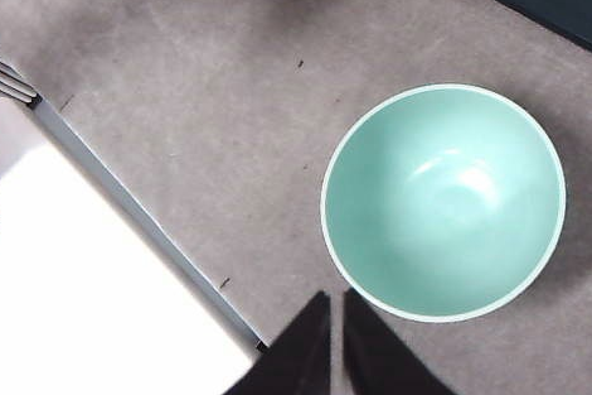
(1) Find the distance between the teal bowl and the camera.
Solution: 33.0 centimeters
(2) Looking at the teal bowl, how wide is it?
Solution: 11.3 centimeters
